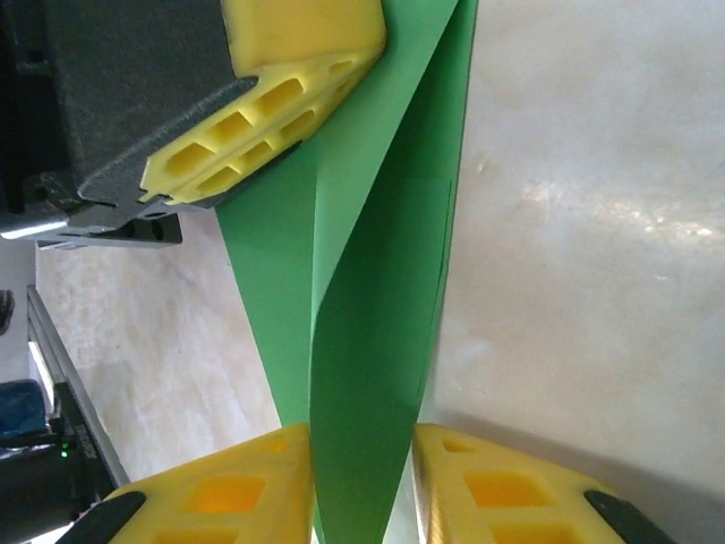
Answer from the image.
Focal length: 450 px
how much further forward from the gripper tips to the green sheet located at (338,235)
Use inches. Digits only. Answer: 1.1
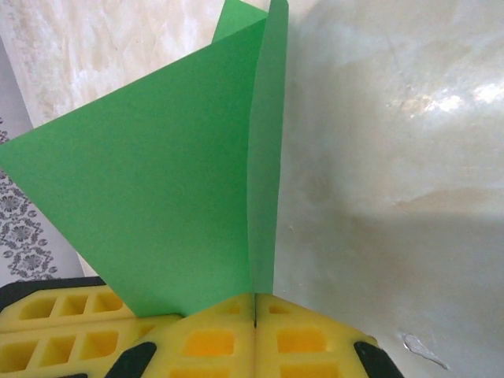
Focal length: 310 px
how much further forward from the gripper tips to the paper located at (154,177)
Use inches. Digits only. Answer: 0.3
